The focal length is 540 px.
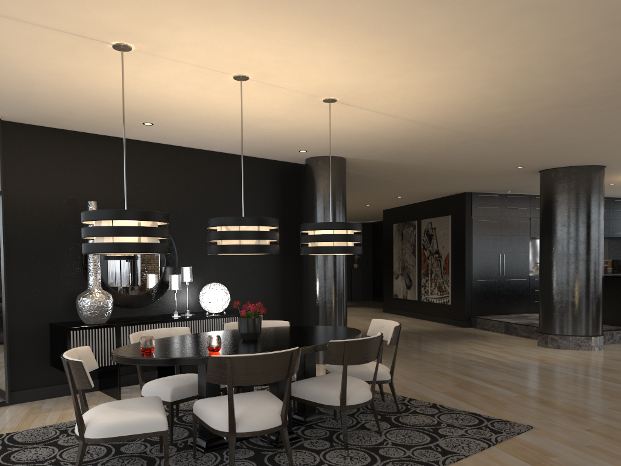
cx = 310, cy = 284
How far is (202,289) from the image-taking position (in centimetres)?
610

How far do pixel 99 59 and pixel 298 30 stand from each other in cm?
142

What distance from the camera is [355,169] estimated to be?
803 centimetres

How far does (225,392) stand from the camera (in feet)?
14.3

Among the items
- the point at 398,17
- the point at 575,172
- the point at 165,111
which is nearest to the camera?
the point at 398,17

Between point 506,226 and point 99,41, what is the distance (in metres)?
9.39

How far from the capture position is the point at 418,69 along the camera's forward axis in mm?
3873

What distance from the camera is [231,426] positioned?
325 centimetres

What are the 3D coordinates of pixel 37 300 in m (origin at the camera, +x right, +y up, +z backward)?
(-2.72, -0.16, -5.34)

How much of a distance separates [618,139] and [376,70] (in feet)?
12.6

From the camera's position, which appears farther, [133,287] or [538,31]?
[133,287]

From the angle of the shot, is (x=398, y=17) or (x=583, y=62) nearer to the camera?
(x=398, y=17)

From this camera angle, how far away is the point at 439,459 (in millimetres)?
3590

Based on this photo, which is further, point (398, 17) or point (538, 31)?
point (538, 31)

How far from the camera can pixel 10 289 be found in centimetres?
518

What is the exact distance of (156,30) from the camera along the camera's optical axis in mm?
3186

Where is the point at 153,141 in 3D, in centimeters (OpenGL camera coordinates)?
(-178, 162, -607)

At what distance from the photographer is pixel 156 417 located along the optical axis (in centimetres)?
324

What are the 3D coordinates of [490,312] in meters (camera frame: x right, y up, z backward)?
(3.69, -0.57, -11.00)

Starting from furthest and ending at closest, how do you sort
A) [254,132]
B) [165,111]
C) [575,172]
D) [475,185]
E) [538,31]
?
[475,185] > [575,172] > [254,132] > [165,111] > [538,31]

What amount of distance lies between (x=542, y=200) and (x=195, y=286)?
17.9ft

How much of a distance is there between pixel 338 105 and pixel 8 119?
10.3ft

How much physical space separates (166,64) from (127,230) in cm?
131
